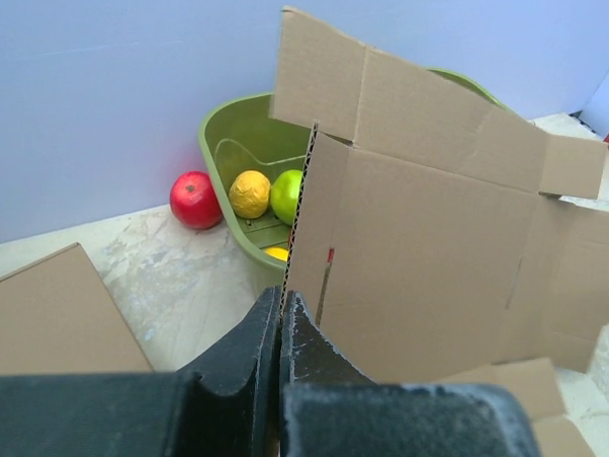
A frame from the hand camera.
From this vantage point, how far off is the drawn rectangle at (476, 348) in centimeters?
The camera can't see the drawn rectangle from here.

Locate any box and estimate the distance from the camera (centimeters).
(431, 250), 29.0 centimeters

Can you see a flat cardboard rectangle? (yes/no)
yes

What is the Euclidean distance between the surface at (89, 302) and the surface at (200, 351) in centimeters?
Somewhere around 13.0 centimeters.

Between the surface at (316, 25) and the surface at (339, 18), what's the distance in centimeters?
Estimated: 31.7 centimeters.

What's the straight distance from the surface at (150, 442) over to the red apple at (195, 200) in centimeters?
Somewhere around 50.7 centimeters.

